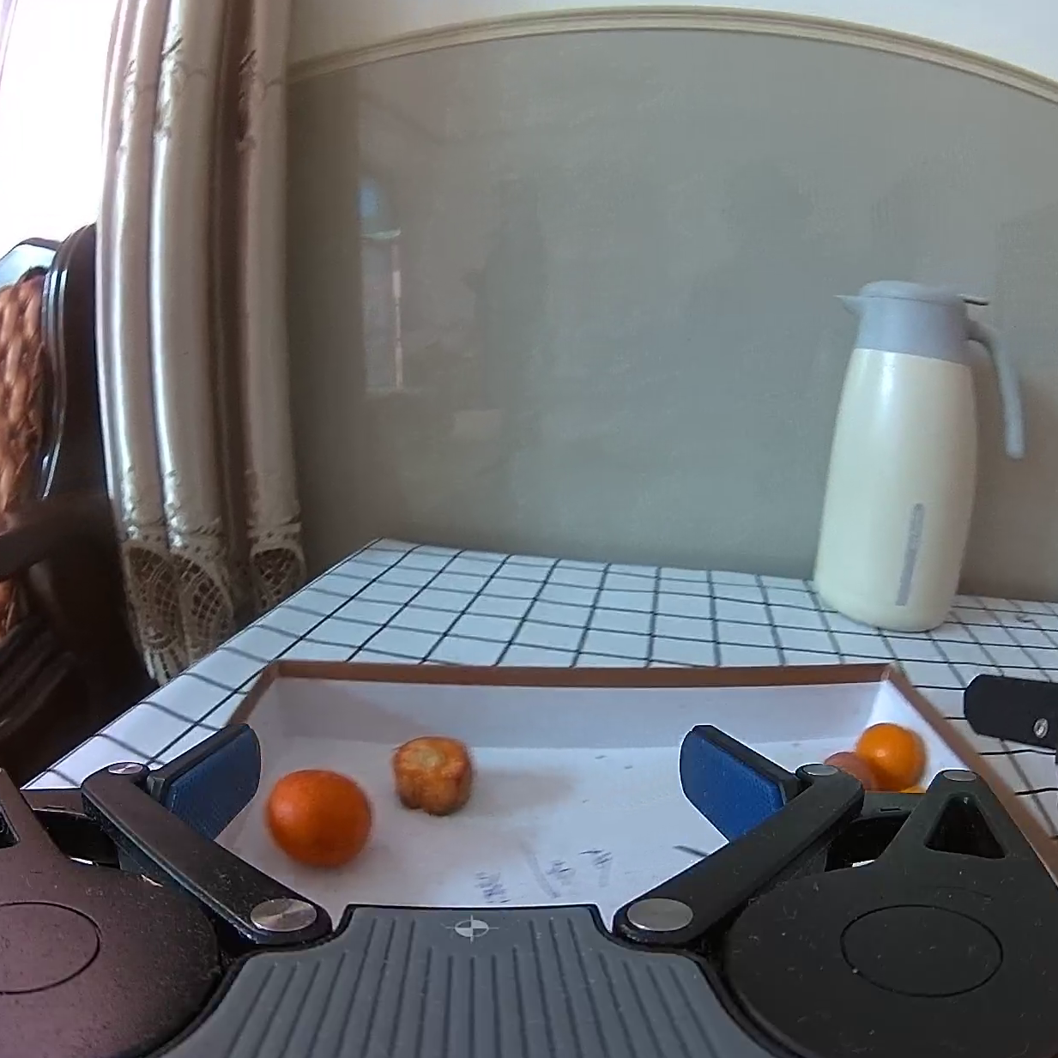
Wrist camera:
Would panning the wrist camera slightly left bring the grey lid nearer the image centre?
No.
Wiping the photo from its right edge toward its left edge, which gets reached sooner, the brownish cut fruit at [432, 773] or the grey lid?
The grey lid.
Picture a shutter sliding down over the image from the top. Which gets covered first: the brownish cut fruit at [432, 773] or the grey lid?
The grey lid.
